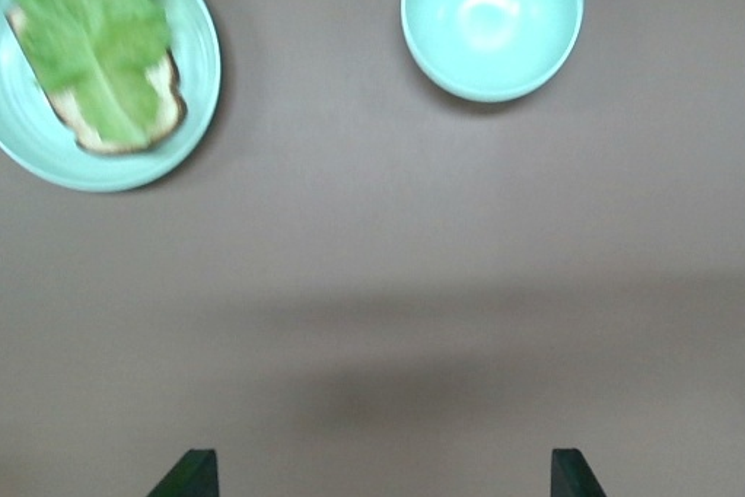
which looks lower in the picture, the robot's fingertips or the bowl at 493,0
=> The robot's fingertips.
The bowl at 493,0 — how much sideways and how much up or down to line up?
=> Right 68 millimetres, up 237 millimetres.
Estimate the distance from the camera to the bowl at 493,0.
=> 457 millimetres.
